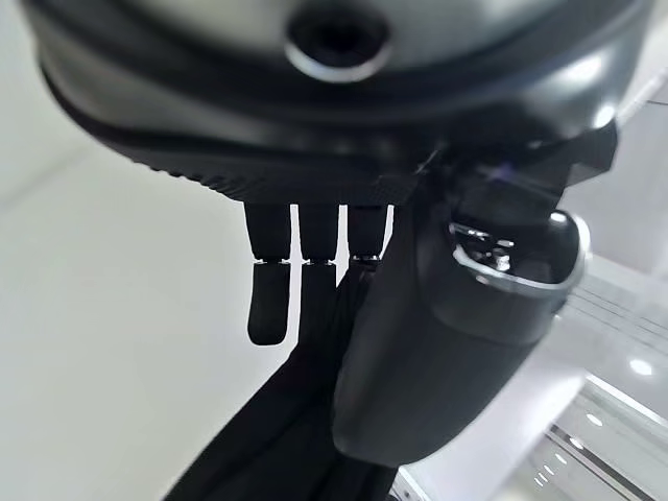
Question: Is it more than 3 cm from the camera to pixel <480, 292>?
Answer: Yep.

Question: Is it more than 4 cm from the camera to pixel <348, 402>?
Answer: Yep.

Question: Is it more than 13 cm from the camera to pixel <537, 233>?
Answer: Nope.

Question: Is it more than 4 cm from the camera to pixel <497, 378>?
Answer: Yep.

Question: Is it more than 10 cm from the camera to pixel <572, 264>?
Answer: Nope.

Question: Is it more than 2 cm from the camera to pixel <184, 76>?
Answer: Yep.

